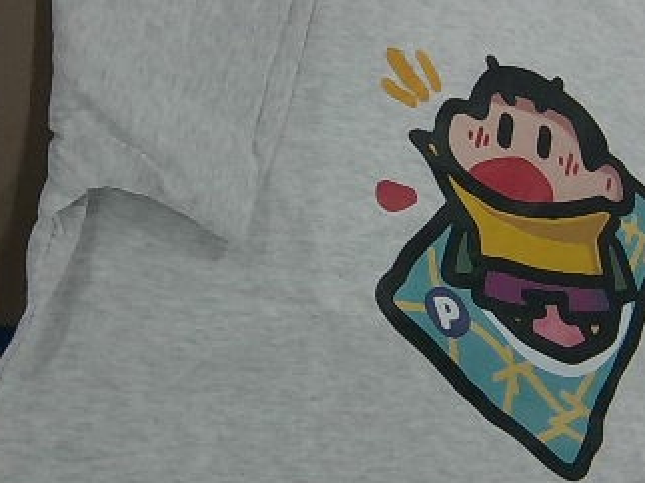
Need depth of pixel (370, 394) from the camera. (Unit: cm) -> ~40.6 cm.
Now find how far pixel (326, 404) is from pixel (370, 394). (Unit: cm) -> ~2.3 cm.
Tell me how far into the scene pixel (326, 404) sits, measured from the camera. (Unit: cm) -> ~39.3 cm.
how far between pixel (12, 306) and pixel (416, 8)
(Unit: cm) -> ~25.6 cm.
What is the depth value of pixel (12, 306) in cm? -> ~33.8 cm.
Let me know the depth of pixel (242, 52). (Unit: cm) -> ~41.1 cm.
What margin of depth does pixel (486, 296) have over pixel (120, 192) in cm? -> ~8.4 cm.
